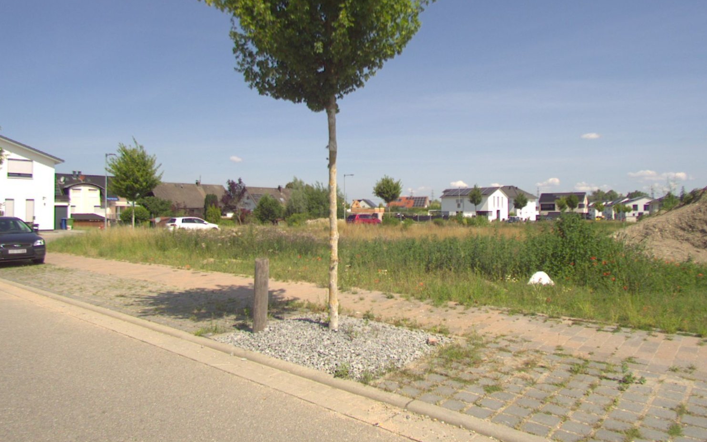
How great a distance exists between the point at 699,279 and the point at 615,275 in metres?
1.34

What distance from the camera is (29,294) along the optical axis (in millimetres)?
9330

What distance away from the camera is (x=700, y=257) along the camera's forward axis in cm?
944

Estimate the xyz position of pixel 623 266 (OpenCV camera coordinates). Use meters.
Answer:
(5.10, 0.84, 9.10)

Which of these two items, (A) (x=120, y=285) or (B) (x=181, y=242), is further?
(B) (x=181, y=242)

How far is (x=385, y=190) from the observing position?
53664mm

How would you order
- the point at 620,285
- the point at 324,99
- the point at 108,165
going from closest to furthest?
1. the point at 324,99
2. the point at 620,285
3. the point at 108,165

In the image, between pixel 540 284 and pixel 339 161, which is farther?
pixel 540 284

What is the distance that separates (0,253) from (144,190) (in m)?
20.1

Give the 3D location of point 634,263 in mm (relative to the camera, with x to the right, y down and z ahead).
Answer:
(5247, 773, 8951)

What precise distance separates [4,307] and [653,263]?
10893 mm

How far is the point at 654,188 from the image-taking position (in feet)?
42.9

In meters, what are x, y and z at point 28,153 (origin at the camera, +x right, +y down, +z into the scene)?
(-25.78, -5.19, 37.11)

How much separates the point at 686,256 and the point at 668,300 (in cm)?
332

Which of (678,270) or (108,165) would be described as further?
(108,165)

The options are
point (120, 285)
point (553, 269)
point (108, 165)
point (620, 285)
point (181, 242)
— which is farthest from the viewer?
point (108, 165)

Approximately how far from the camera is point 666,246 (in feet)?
33.0

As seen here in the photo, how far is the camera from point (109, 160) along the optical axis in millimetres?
31350

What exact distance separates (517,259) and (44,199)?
132 feet

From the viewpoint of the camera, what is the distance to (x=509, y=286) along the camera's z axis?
823 centimetres

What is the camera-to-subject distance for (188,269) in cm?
1216

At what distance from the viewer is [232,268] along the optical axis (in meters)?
12.3

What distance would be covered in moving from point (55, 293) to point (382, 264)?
21.5 feet
